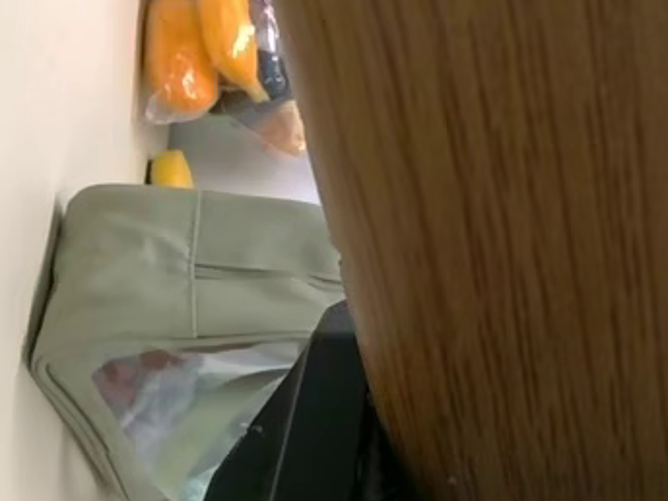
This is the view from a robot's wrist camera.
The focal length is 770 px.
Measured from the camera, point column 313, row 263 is 41.2 centimeters away.
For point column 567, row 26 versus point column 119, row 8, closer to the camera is point column 567, row 26.
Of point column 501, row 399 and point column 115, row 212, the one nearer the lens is point column 501, row 399.
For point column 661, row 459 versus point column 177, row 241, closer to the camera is point column 661, row 459.
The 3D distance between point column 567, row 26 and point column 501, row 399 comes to 3.0 centimeters.
